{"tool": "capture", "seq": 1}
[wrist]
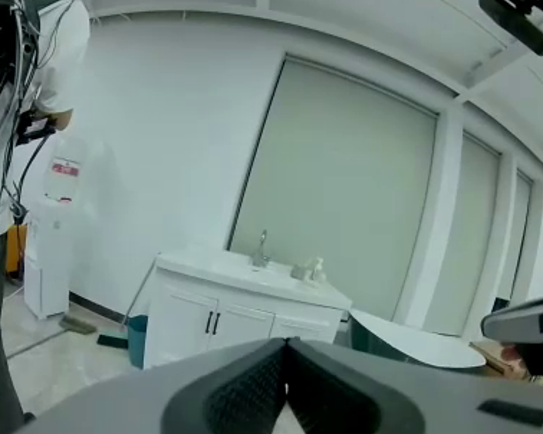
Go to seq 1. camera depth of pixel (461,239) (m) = 1.67
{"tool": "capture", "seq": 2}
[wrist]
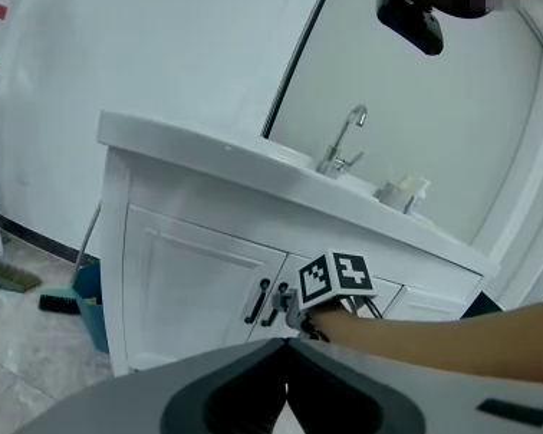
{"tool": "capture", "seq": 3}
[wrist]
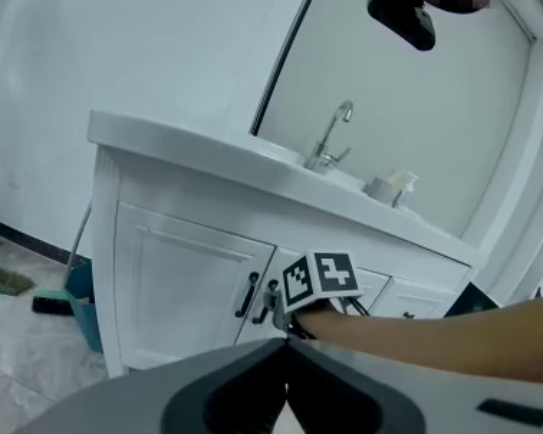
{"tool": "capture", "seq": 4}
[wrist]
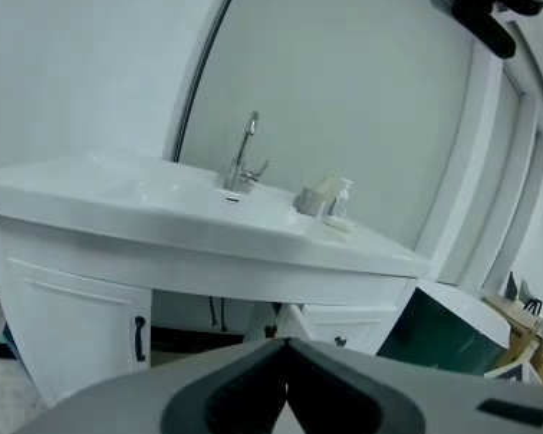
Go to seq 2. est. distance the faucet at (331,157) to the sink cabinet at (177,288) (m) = 0.63
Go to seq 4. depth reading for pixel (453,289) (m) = 1.29
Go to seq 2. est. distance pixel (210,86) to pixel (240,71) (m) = 0.12
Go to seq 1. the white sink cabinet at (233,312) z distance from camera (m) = 1.00
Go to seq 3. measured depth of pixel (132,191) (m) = 0.33
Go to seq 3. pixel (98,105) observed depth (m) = 0.66
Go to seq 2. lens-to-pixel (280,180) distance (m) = 0.31
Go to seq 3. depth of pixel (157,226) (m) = 0.35
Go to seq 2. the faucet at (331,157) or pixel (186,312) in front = pixel (186,312)
